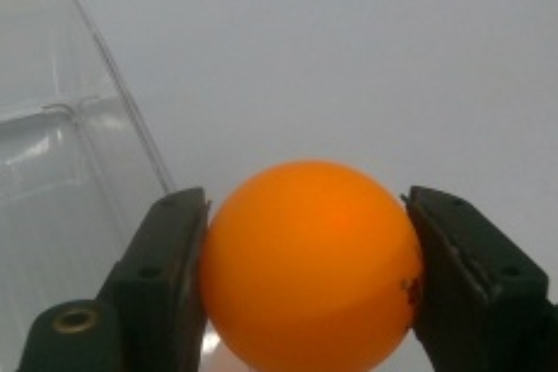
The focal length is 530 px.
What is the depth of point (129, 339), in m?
0.073
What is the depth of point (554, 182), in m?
0.290
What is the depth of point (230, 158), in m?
0.252
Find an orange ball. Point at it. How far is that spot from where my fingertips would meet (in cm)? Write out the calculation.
Where the fingertips would meet: pixel (301, 232), depth ≈ 11.4 cm
Orange ball: pixel (310, 262), depth ≈ 8.0 cm
Ahead = object depth - fingertip depth = 8.0 - 11.4 = -3.4 cm
Right of the fingertips ≈ -0.1 cm
Down from the fingertips ≈ 0.2 cm
Distance = √(ahead² + right² + down²) = √((-3.4)² + (-0.1)² + 0.2²) = 3.4 cm
